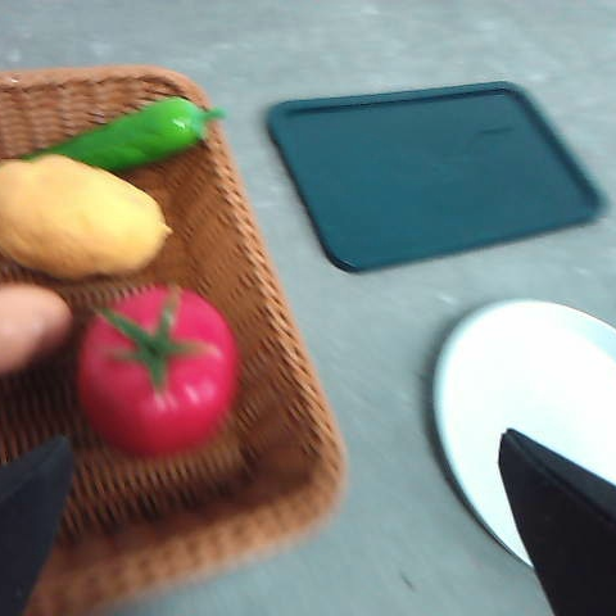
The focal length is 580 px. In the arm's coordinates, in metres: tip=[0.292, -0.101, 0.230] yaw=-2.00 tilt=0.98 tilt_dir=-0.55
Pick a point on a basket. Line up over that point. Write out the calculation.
Basket: pixel (298, 425)
Where the gripper would land: (217, 606)
Offset right in the picture ≈ 0.032 m
Offset up in the picture ≈ 0.073 m
Picture right, in the arm's axes = (cos(yaw), sin(yaw)) = (cos(-2.00), sin(-2.00)) = (-0.416, -0.909)
Picture up, in the arm's axes = (-sin(yaw), cos(yaw)) = (0.909, -0.416)
Move = offset right × picture right + offset up × picture up = 0.032 × (-0.416, -0.909) + 0.073 × (0.909, -0.416) = (0.053, -0.059) m
New position = tip + move = (0.292, -0.101) + (0.053, -0.059) = (0.345, -0.160) m
Length of the move = √(0.053² + (-0.059)²) = 0.079 m
Already lined up (within 0.02 m)? 0.079 ≥ 0.02, so no
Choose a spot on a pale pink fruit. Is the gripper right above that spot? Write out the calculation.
Pale pink fruit: pixel (8, 326)
Where the gripper would land: (217, 606)
Offset right in the picture ≈ -0.115 m
Offset up in the picture ≈ 0.114 m
Picture right, in the arm's axes = (cos(yaw), sin(yaw)) = (cos(-2.00), sin(-2.00)) = (-0.416, -0.909)
Picture up, in the arm's axes = (-sin(yaw), cos(yaw)) = (0.909, -0.416)
Move = offset right × picture right + offset up × picture up = -0.115 × (-0.416, -0.909) + 0.114 × (0.909, -0.416) = (0.151, 0.057) m
New position = tip + move = (0.292, -0.101) + (0.151, 0.057) = (0.443, -0.044) m
Length of the move = √(0.151² + 0.057²) = 0.161 m
Lined up (within 0.02 m)? 0.161 ≥ 0.02, so no
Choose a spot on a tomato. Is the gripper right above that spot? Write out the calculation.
Tomato: pixel (159, 372)
Where the gripper would land: (217, 606)
Offset right in the picture ≈ -0.038 m
Offset up in the picture ≈ 0.080 m
Picture right, in the arm's axes = (cos(yaw), sin(yaw)) = (cos(-2.00), sin(-2.00)) = (-0.416, -0.909)
Picture up, in the arm's axes = (-sin(yaw), cos(yaw)) = (0.909, -0.416)
Move = offset right × picture right + offset up × picture up = -0.038 × (-0.416, -0.909) + 0.080 × (0.909, -0.416) = (0.089, 0.001) m
New position = tip + move = (0.292, -0.101) + (0.089, 0.001) = (0.381, -0.100) m
Length of the move = √(0.089² + 0.001²) = 0.089 m
Lined up (within 0.02 m)? 0.089 ≥ 0.02, so no
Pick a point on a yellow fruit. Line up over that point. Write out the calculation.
Yellow fruit: pixel (73, 218)
Where the gripper would land: (217, 606)
Offset right in the picture ≈ -0.091 m
Offset up in the picture ≈ 0.168 m
Picture right, in the arm's axes = (cos(yaw), sin(yaw)) = (cos(-2.00), sin(-2.00)) = (-0.416, -0.909)
Picture up, in the arm's axes = (-sin(yaw), cos(yaw)) = (0.909, -0.416)
Move = offset right × picture right + offset up × picture up = -0.091 × (-0.416, -0.909) + 0.168 × (0.909, -0.416) = (0.191, 0.013) m
New position = tip + move = (0.292, -0.101) + (0.191, 0.013) = (0.483, -0.088) m
Length of the move = √(0.191² + 0.013²) = 0.191 m
Already lined up (within 0.02 m)? 0.191 ≥ 0.02, so no
